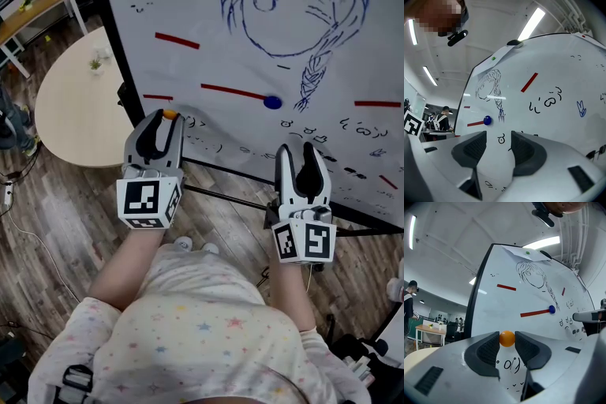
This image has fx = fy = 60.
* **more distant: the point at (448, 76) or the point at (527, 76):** The point at (448, 76).
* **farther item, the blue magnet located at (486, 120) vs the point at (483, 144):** The blue magnet located at (486, 120).
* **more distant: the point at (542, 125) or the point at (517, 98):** The point at (517, 98).
